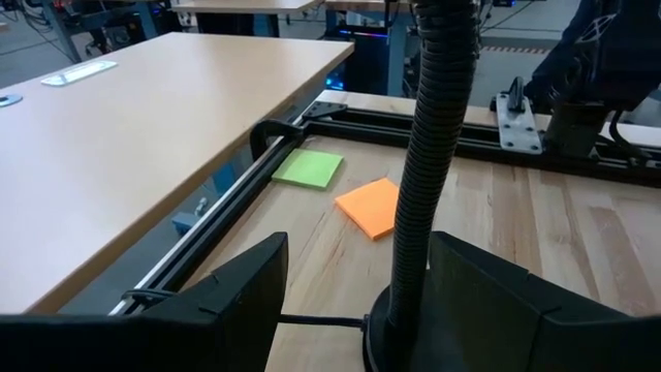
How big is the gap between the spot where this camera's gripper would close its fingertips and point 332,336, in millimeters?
188

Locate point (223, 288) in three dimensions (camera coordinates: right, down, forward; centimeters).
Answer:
(-2.2, 2.0, 6.7)

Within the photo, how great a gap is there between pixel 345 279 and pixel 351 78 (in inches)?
83.44

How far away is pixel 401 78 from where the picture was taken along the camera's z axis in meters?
1.991

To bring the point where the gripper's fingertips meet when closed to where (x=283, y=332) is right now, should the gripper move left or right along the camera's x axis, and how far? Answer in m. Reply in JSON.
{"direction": "left", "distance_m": 0.050}

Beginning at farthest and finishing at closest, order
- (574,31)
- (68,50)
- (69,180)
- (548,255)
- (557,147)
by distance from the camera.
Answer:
(68,50), (69,180), (557,147), (574,31), (548,255)

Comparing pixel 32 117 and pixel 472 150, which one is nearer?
pixel 472 150

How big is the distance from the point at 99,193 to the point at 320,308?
1.231ft

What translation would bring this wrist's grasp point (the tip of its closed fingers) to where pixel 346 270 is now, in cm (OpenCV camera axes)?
(0.3, 5.9, 21.1)

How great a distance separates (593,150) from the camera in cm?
42.7

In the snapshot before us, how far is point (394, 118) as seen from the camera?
52.9 centimetres

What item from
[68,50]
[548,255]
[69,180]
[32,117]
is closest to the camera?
[548,255]

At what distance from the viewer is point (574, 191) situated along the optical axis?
0.400 metres

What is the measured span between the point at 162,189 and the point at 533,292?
0.492m

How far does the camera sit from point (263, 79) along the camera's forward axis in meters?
0.809

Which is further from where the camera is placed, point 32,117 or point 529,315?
point 32,117

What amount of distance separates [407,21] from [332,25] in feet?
2.221

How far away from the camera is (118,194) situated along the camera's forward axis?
0.462 metres

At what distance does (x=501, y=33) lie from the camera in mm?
3168

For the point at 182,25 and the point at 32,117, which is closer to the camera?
the point at 32,117

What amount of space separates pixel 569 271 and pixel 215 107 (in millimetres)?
643

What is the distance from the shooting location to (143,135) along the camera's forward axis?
60.0 cm

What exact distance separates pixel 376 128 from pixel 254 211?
9.01 inches

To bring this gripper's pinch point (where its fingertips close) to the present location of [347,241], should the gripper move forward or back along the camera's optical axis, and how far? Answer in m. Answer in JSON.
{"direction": "forward", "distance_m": 0.241}

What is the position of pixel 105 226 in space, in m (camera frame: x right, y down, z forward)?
(-0.281, 0.047, 0.411)

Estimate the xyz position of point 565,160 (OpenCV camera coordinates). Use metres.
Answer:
(0.296, -0.036, 0.422)

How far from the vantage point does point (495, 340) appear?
2.82 inches
